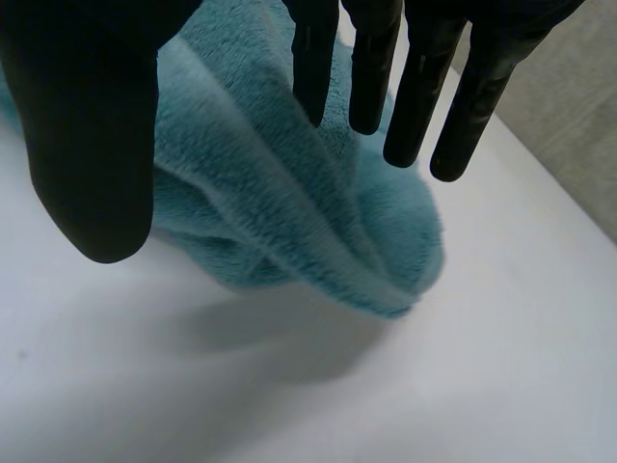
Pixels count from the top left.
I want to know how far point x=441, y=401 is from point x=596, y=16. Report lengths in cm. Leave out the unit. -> 65.9
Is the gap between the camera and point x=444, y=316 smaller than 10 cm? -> no
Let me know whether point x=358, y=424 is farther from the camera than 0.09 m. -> yes
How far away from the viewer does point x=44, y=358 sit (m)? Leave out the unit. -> 0.176
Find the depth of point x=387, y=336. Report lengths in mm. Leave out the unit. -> 261
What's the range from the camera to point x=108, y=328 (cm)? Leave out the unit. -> 19.2
